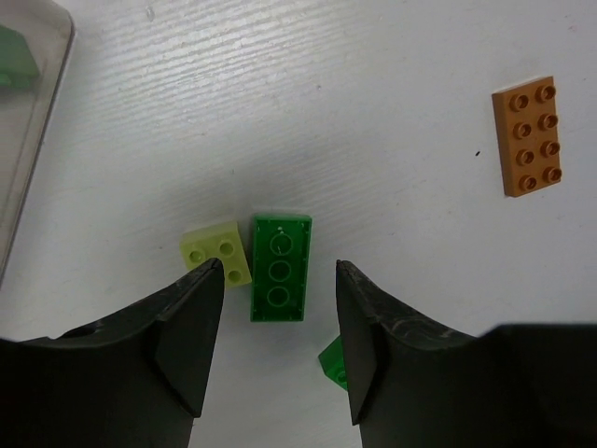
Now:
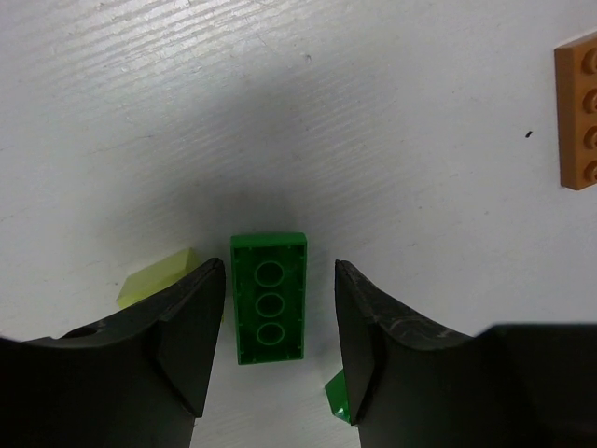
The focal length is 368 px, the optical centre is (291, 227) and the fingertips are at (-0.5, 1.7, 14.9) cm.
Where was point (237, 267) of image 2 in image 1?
[257, 235]
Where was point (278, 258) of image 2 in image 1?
[289, 231]
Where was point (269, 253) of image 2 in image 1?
[282, 227]
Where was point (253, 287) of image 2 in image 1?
[268, 253]
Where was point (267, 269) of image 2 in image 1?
[280, 240]
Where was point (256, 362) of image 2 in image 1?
[264, 320]
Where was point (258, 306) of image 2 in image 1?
[271, 271]
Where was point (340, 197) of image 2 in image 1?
[338, 191]
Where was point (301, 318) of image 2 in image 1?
[303, 284]
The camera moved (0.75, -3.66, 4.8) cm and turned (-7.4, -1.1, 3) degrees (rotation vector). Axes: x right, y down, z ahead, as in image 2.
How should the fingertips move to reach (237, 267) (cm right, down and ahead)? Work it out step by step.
In image 1: (257, 235)
Lens distortion: small
Corrected for the turn = (257, 235) rotated by (7.4, 1.1, -3) degrees = (263, 189)
Disparity in y = 189 - 267 = -78 px
Pixels from centre = 189 - 227 = -38 px
Depth = (focal length × move down - pixels from centre × move ahead) / disparity = (368 × (-3.66) - (-38) × 4.8) / (-78) = (-1346.88 - (-182.4)) / (-78) = -1164.48 / (-78) = 14.9 cm
Right of the camera = (x - centre x) × depth / focal length = (237 - 291) × 14.9 / 368 = -2.2 cm
Down from the camera = (y - centre y) × depth / focal length = (267 - 227) × 14.9 / 368 = 1.6 cm
From the fingertips = (right, down, depth) - fingertips = (-2.2, 1.6, 14.9) - (-0.5, 1.7, 14.9) = (-1.7, -0.1, 0.0) cm
Between the fingers? yes
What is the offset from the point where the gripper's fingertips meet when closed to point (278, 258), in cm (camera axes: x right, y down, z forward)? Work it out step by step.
In image 1: (289, 231)
Lens distortion: small
Corrected for the turn = (289, 231) rotated by (7.4, 1.1, -3) degrees = (295, 183)
Disparity in y = 183 - 258 = -75 px
Pixels from centre = 183 - 227 = -44 px
Depth = (focal length × move down - pixels from centre × move ahead) / disparity = (368 × (-3.66) - (-44) × 4.8) / (-75) = (-1346.88 - (-211.2)) / (-75) = -1135.68 / (-75) = 15.1 cm
Right of the camera = (x - centre x) × depth / focal length = (278 - 291) × 15.1 / 368 = -0.5 cm
Down from the camera = (y - centre y) × depth / focal length = (258 - 227) × 15.1 / 368 = 1.3 cm
From the fingertips = (right, down, depth) - fingertips = (-0.5, 1.3, 15.1) - (-0.5, 1.7, 14.9) = (0.0, -0.4, 0.2) cm
Between the fingers? yes
